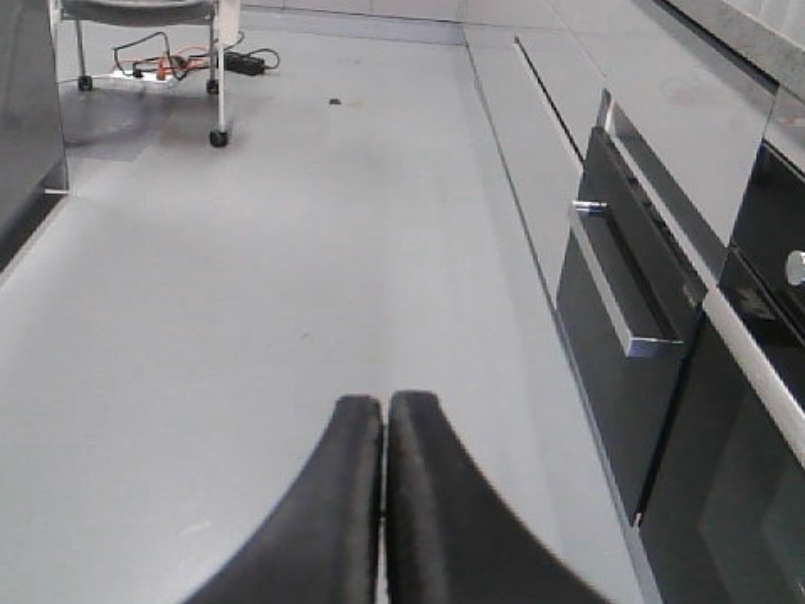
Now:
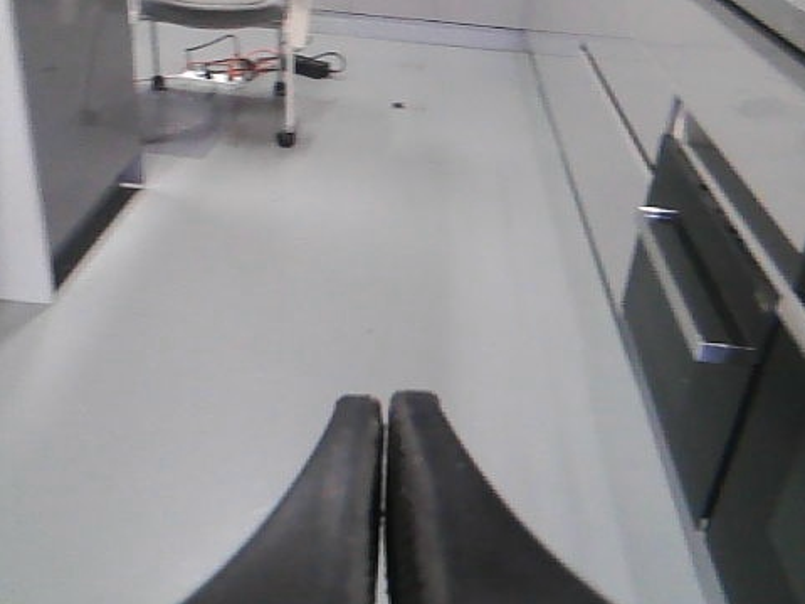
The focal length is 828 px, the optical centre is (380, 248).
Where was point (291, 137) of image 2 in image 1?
[224, 136]
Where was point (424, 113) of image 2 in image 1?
[360, 109]
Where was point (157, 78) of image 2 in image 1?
[83, 78]
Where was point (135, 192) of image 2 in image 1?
[60, 198]
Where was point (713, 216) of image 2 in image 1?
[642, 209]
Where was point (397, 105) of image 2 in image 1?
[333, 101]
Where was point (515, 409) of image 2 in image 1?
[454, 409]
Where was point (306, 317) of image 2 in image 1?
[241, 321]
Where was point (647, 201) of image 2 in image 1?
[580, 195]
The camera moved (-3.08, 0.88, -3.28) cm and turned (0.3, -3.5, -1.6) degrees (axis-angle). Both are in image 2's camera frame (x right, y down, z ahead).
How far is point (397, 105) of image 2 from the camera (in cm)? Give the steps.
Same point in image 1: (333, 101)
Lens distortion: small
Corrected for the turn = (333, 101) rotated by (-0.3, 3.5, 1.6) degrees = (388, 105)
Parallax in x = 388 - 397 = -9 px, too small to triangulate
Estimated depth ≈ 309.0 cm
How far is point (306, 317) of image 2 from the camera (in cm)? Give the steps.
Same point in image 1: (241, 321)
Lens distortion: small
Corrected for the turn = (241, 321) rotated by (-0.3, 3.5, 1.6) degrees = (290, 322)
Parallax in x = 290 - 306 = -16 px
Pixels from centre = 290 - 380 = -90 px
Depth = (focal length * move right - pixels from centre * move ahead) / parallax = (828 * (-3.08) - (-90) * (-3.28)) / (-16) = (-2550.24 - 295.2) / (-16) = -2845.44 / (-16) = 177.8 cm
